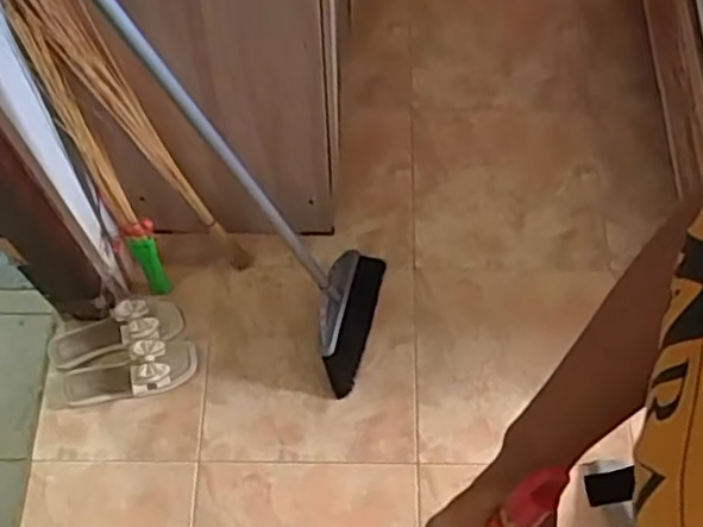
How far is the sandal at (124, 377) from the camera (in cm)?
140.1
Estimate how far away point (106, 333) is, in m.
1.391
